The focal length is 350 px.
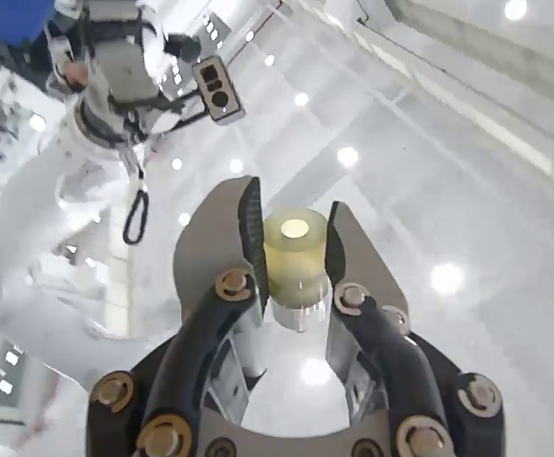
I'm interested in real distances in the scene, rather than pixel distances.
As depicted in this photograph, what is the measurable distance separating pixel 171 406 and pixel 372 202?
5.026 m

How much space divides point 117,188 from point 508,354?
411.9 centimetres

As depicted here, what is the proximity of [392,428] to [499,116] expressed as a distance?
4.819 m

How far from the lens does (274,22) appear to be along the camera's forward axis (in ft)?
24.901

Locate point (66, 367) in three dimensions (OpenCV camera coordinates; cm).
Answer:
(-32.8, 21.6, 54.7)

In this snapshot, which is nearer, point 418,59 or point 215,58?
point 215,58

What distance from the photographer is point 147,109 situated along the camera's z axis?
291mm

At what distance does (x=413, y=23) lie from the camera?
215.75 inches

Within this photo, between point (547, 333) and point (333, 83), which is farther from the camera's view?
point (333, 83)

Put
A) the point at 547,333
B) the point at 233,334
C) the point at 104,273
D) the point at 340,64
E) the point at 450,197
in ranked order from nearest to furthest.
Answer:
the point at 233,334
the point at 547,333
the point at 450,197
the point at 340,64
the point at 104,273

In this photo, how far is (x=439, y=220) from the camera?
421.7 cm

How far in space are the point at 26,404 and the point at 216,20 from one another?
7.994 metres

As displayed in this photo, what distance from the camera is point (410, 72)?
4.836m

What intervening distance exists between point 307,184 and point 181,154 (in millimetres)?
3652

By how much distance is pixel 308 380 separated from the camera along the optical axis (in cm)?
373.2

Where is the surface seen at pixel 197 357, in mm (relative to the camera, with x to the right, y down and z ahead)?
(-17, 27, 75)

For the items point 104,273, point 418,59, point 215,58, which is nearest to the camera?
point 215,58

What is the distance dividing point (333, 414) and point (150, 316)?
4362 millimetres

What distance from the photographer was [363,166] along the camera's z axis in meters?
5.167

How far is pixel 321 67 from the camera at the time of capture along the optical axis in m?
6.241

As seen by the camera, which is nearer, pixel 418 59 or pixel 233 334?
pixel 233 334

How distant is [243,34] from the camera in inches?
302.56

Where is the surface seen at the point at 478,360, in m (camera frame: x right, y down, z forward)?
(2.125, 1.390, 3.523)
